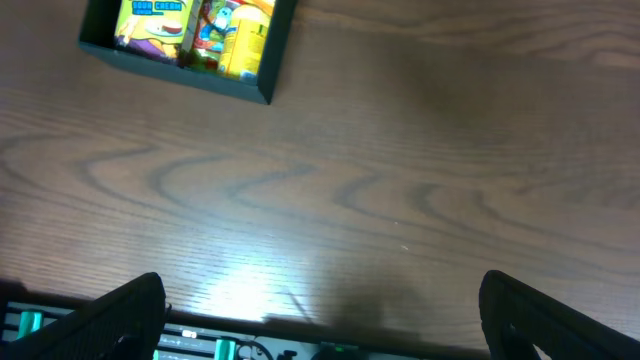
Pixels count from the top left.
Taken left-right from the claw, the box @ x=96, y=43 is located 258 mm to the left.
The gripper's remaining advance to be level with the box is 330 mm.
